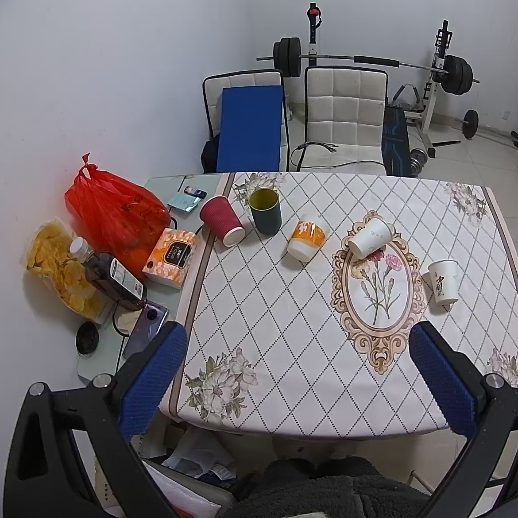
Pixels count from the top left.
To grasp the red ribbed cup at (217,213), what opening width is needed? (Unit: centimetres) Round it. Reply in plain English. To fit around the red ribbed cup at (217,213), the fingers should spread 7 cm.
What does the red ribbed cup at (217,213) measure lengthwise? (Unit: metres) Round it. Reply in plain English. The actual length of the red ribbed cup at (217,213) is close to 0.13 m.
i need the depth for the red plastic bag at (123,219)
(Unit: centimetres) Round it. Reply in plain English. The distance between the lens and the red plastic bag at (123,219) is 55 cm.
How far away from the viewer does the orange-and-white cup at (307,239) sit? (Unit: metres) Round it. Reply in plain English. From the lens, the orange-and-white cup at (307,239) is about 0.58 m away.
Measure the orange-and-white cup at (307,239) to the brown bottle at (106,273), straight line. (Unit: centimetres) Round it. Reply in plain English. The orange-and-white cup at (307,239) and the brown bottle at (106,273) are 43 cm apart.
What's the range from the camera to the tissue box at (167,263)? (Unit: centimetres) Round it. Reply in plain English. The camera is separated from the tissue box at (167,263) by 58 cm.
